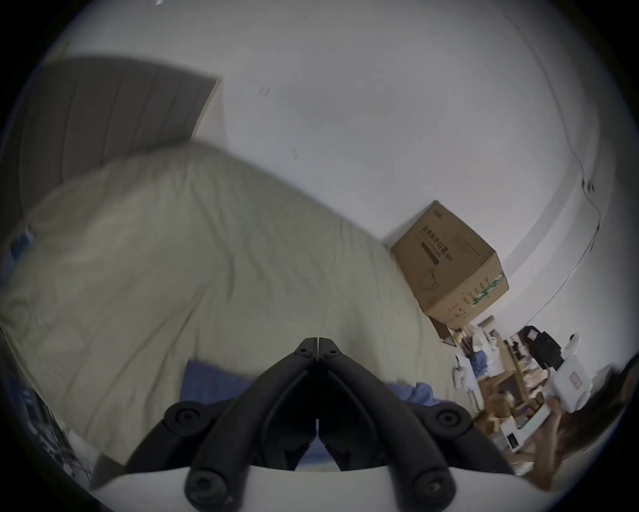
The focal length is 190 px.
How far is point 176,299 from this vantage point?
0.253 m

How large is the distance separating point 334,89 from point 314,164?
44.6 centimetres

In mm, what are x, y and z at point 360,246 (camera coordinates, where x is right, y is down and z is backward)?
(211, -46, -961)

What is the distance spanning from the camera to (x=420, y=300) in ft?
3.100

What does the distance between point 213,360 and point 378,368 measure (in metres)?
0.381

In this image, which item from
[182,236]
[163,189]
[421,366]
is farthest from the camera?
[421,366]

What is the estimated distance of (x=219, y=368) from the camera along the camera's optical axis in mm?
225

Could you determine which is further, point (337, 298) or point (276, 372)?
point (337, 298)

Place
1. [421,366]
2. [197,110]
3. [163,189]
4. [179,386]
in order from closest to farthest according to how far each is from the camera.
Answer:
[179,386] < [163,189] < [421,366] < [197,110]

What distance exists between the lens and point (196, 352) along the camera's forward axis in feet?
0.721

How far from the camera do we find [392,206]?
1180mm

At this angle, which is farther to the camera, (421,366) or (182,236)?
(421,366)

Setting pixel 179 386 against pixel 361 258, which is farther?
pixel 361 258

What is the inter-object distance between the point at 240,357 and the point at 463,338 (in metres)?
1.381

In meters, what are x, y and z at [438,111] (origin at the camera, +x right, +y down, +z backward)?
(0.707, -0.864, -0.779)

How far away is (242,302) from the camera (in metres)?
0.338

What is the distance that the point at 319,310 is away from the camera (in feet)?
1.473

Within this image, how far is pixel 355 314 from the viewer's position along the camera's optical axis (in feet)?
1.715

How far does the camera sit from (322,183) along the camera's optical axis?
1.073 m

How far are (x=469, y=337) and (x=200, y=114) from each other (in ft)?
7.217

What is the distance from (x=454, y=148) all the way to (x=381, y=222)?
29.05 inches

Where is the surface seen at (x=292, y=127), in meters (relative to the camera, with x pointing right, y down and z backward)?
(-0.143, -0.685, -0.867)

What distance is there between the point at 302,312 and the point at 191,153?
78.6 cm
